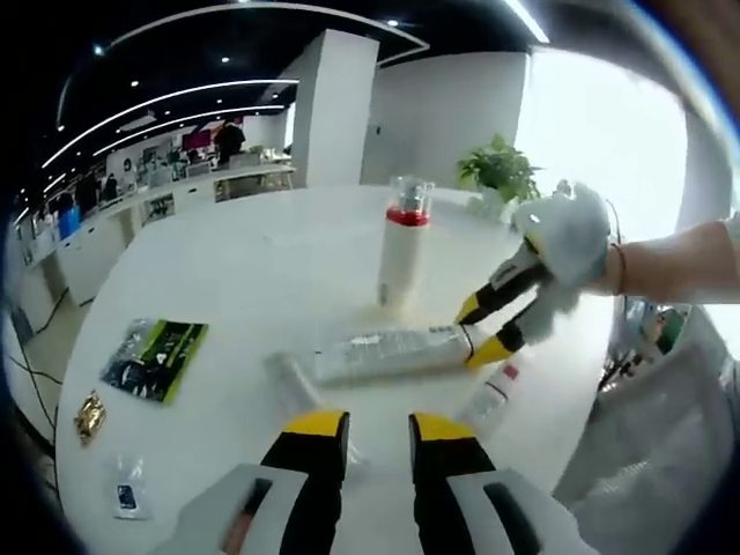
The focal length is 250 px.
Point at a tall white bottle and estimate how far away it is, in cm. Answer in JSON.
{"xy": [407, 214], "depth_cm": 23.4}
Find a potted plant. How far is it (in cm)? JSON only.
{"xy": [497, 168], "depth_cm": 80.1}
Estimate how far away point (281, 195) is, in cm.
82.2
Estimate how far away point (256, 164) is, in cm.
251.1
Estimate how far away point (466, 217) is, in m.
0.809
